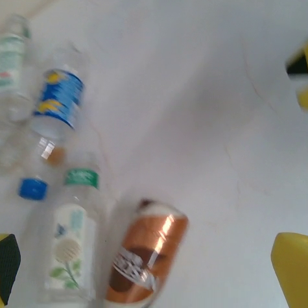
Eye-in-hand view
In the photo, the green-capped bottle at (72, 243) is found to the left of the gripper.
The brown bottle at (143, 256) sits 9.2 in from the camera.
Relative to where the jaws point in the wrist view, the brown bottle at (143, 256) is 4.6 in down.
The approach-axis offset between the TCP and the green-capped bottle at (72, 243) is 4.3 in.
